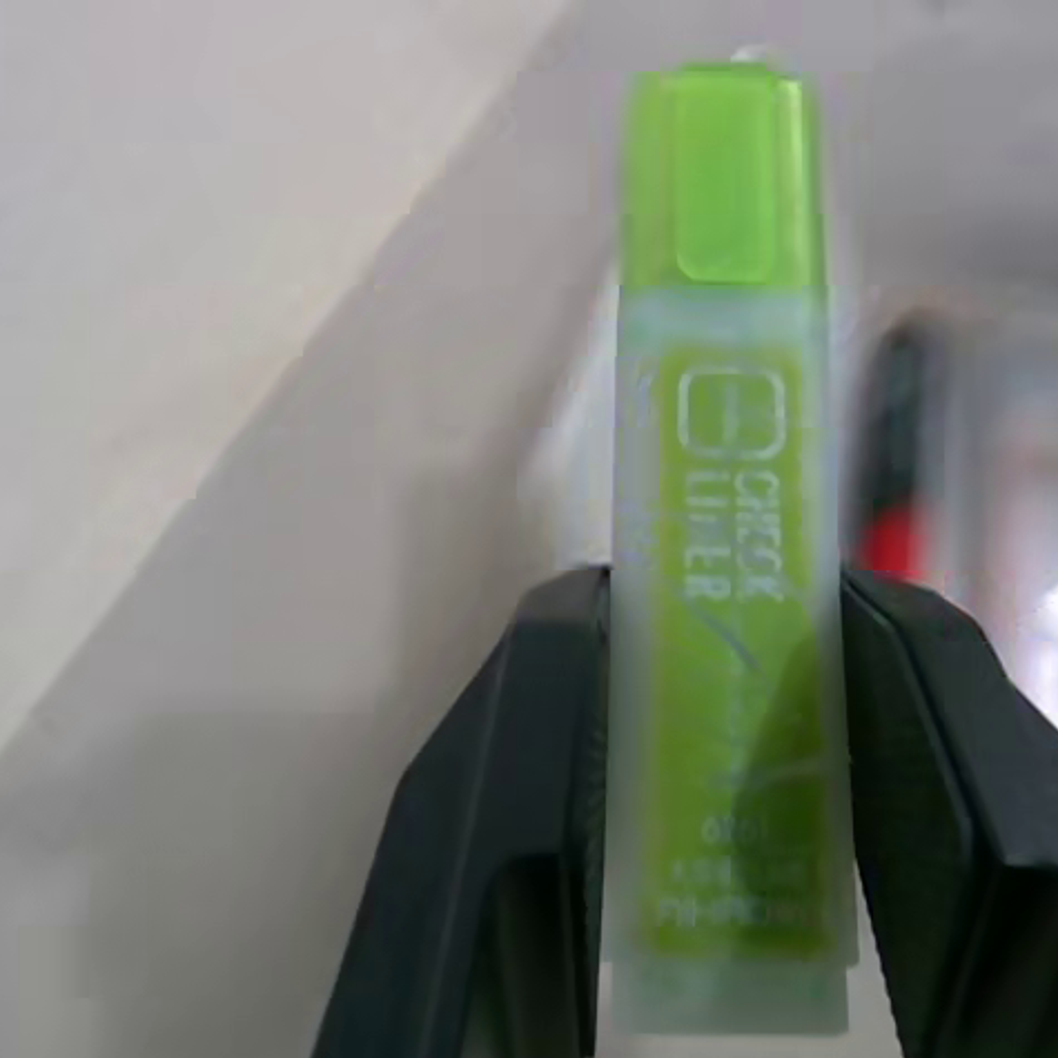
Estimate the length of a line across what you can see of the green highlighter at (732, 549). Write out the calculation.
True span ≈ 2.1 cm
Edges: (613, 549), (834, 549)
Span in pixels = 834 − 613 = 221 px
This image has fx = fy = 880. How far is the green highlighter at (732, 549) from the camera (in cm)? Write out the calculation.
Depth = focal length × true span ÷ span in pixels = 880 × 2.1 ÷ 221 = 8.4 cm
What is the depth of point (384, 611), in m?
0.24
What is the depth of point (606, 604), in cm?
8.6
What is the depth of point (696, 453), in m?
0.09
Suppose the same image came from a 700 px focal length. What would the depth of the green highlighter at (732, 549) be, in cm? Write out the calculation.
Depth = focal length × true span ÷ span in pixels = 700 × 2.1 ÷ 221 = 6.7 cm
